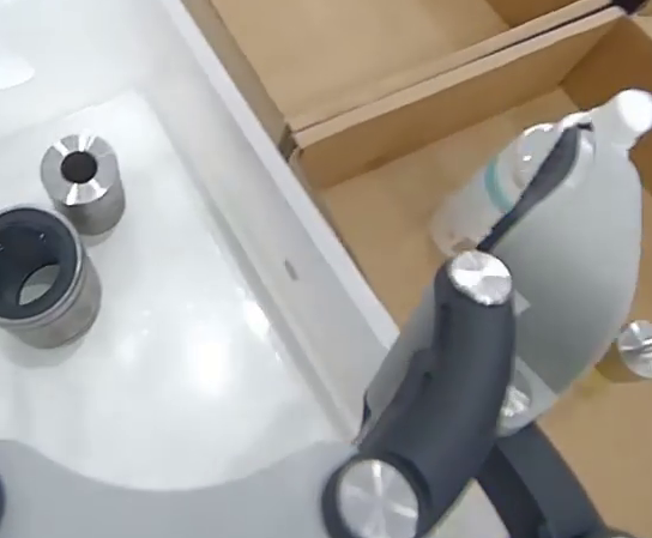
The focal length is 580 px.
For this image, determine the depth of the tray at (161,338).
11.7in
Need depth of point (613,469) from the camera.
12.8in
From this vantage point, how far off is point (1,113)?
11.1in
